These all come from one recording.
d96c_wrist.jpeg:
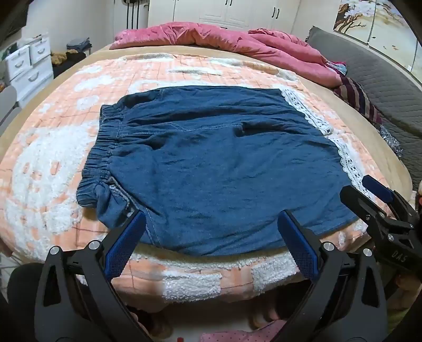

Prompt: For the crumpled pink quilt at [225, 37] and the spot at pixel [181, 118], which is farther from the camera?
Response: The crumpled pink quilt at [225, 37].

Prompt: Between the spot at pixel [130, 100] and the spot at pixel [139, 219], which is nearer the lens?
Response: The spot at pixel [139, 219].

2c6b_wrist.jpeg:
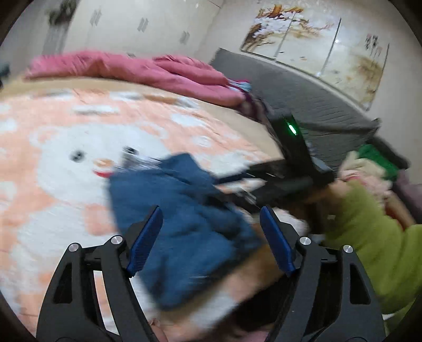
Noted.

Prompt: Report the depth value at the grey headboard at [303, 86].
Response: Around 121.9 centimetres.

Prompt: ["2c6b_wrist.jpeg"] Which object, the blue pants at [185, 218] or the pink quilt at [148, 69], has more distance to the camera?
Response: The pink quilt.

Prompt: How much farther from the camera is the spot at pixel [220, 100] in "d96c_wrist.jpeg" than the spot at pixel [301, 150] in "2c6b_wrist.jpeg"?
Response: 17.2 centimetres.

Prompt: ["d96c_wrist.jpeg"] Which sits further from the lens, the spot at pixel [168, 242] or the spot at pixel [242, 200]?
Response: The spot at pixel [242, 200].

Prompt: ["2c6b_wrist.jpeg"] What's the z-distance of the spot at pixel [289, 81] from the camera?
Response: Around 132.1 centimetres.

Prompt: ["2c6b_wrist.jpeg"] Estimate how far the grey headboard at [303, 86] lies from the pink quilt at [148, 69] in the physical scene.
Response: Around 134.6 centimetres.

